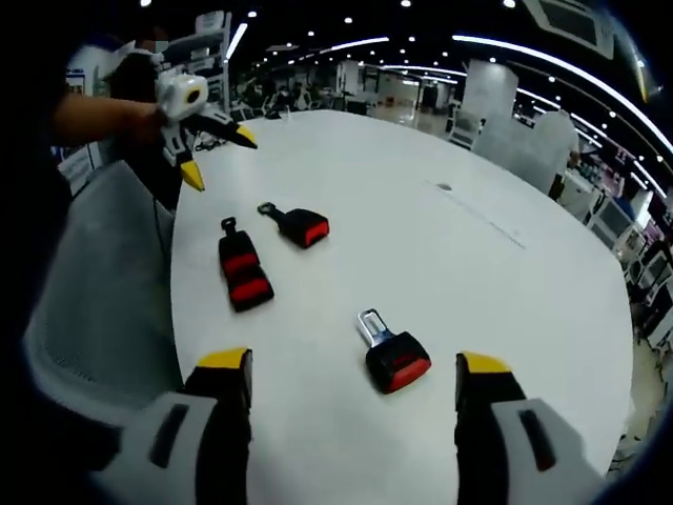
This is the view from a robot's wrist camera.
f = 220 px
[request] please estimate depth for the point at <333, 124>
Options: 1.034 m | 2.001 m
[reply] 1.034 m
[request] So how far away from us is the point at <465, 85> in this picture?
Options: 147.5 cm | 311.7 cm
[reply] 311.7 cm
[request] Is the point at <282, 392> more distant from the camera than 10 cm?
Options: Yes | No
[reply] Yes
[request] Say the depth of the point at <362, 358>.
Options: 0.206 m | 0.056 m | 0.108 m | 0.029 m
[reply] 0.206 m
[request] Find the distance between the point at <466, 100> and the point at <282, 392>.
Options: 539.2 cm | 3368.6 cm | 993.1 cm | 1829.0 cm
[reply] 539.2 cm
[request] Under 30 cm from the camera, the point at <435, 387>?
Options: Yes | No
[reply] Yes
